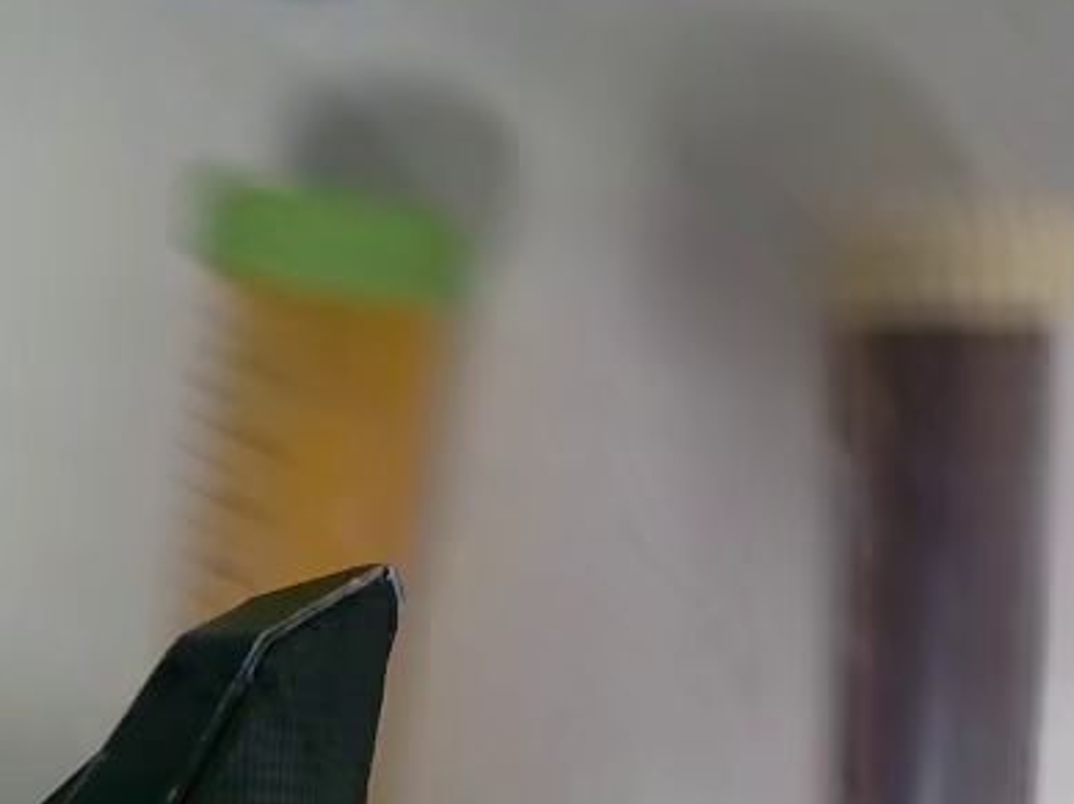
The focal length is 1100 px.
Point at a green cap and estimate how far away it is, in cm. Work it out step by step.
Pixel: (305, 241)
Opposite edges: (205, 223), (464, 266)
Apparent span = sqrt((464 - 205)**2 + (266 - 223)**2) = 263 px
Real span ~ 3.3 cm
Depth = focal length * real span / apparent span = 1100 * 3.3 / 263 = 13.8 cm
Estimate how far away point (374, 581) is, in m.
0.096
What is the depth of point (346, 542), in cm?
14.5
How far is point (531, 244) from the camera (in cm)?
15.7
